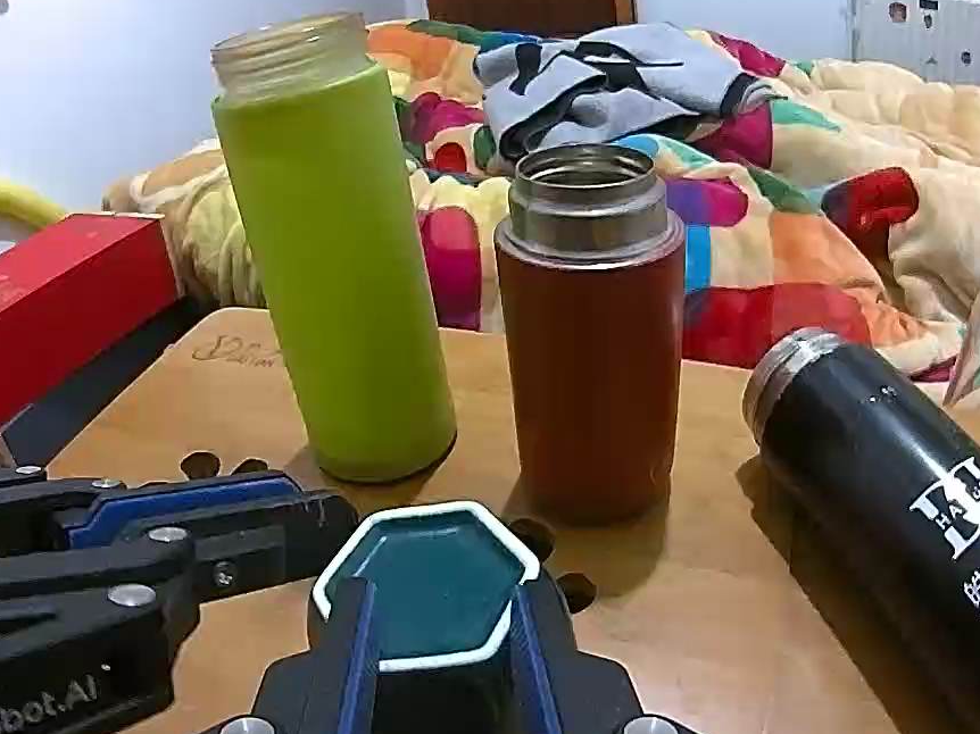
Suppose a gust pushed the green bottle seen at (305, 114) rightward in the camera's view. Would that bring it nearer to the black flask side to side?

yes

A person faces the camera. To push the green bottle seen at (305, 114) toward the black flask, which way should they slide it, their right or left?

left

